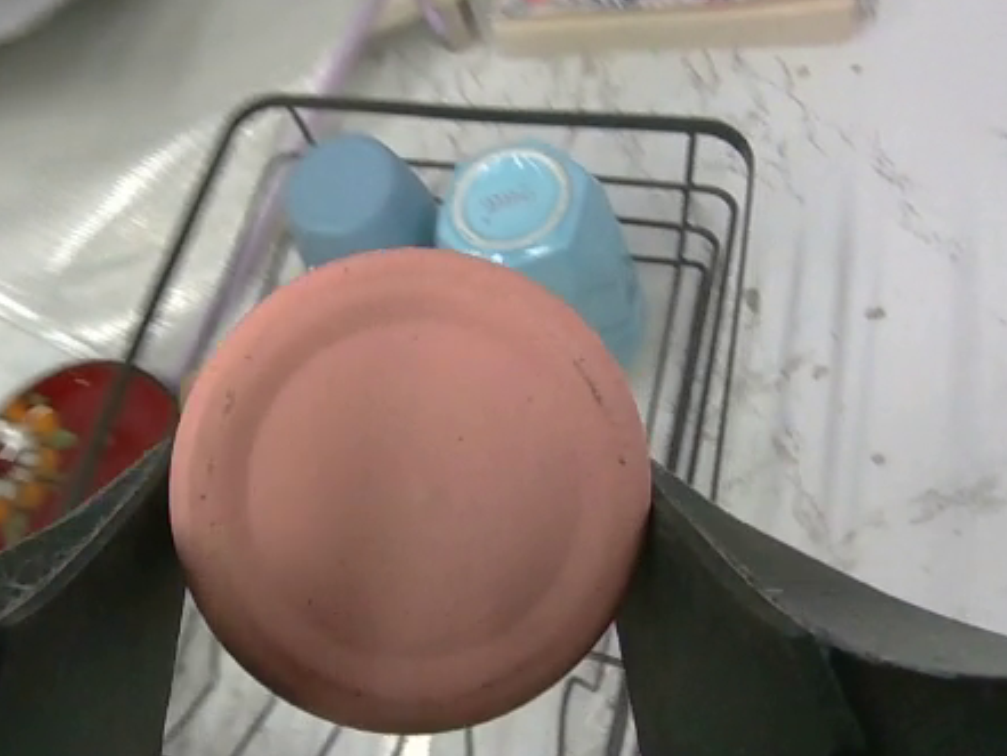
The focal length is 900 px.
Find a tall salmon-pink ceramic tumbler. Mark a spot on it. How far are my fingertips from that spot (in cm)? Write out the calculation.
Where the fingertips would meet: at (401, 467), depth ≈ 14.9 cm
Tall salmon-pink ceramic tumbler: at (409, 485), depth ≈ 11.1 cm
Ahead = object depth - fingertip depth = 11.1 - 14.9 = -3.8 cm
Right of the fingertips ≈ 0.1 cm
Down from the fingertips ≈ -0.3 cm
Total distance = sqrt(ahead^2 + right^2 + down^2) = sqrt((-3.8)^2 + 0.1^2 + (-0.3)^2) = 3.8 cm
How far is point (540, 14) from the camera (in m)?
0.522
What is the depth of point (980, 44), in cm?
46.4
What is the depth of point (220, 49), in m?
0.540
